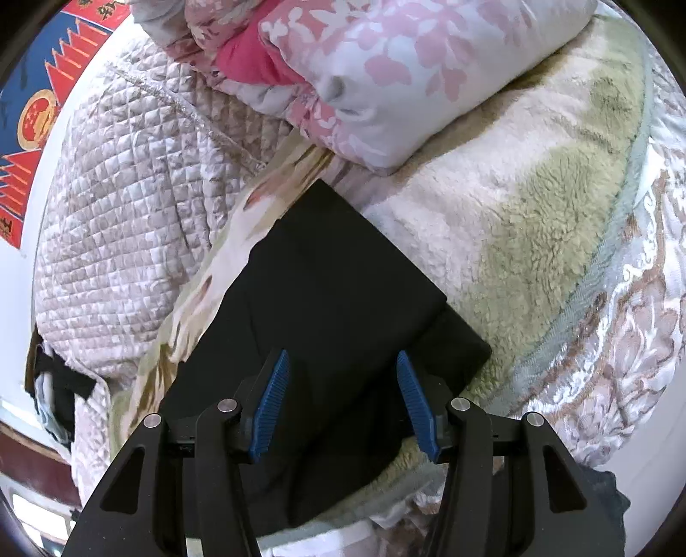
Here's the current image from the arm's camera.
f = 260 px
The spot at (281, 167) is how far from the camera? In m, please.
roughly 0.358 meters
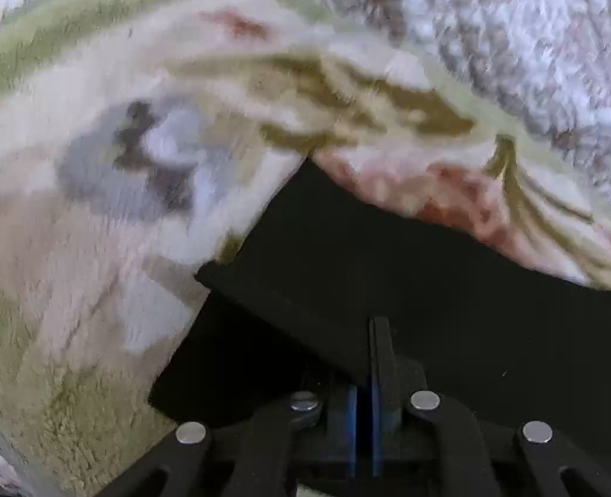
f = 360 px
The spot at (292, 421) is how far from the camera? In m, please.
roughly 0.075 meters
